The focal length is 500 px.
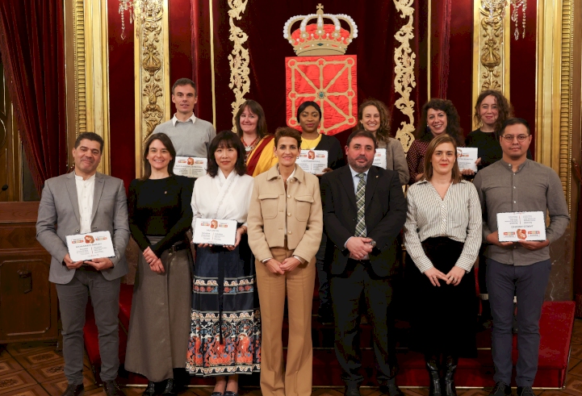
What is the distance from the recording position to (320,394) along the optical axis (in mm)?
3257

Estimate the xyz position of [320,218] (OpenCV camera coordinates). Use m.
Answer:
(0.18, 0.12, 3.05)

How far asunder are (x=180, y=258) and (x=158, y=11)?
118 inches

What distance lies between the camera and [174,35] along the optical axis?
5073 mm

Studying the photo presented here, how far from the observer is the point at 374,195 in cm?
303

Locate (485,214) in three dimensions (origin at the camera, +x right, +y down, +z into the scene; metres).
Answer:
(1.23, 0.10, 3.15)

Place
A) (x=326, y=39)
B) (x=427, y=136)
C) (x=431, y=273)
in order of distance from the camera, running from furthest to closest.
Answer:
(x=326, y=39) → (x=427, y=136) → (x=431, y=273)

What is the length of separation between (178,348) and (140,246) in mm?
684

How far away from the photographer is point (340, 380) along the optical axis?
337 cm

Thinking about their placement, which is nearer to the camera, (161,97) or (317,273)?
(317,273)

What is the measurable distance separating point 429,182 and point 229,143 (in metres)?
1.24

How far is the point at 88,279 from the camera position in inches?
124

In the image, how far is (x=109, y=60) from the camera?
509 centimetres

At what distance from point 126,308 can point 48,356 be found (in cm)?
78

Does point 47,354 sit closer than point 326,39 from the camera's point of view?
Yes

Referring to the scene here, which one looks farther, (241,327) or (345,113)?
(345,113)

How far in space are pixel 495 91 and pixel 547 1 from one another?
6.23 feet

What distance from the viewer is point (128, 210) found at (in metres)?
3.21

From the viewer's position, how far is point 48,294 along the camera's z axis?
4.21 m

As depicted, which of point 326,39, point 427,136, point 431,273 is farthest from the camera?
point 326,39

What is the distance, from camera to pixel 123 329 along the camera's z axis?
3.90 m

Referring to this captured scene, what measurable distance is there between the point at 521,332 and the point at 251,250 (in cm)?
171

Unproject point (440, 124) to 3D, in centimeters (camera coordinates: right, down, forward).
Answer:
(105, -52, 351)
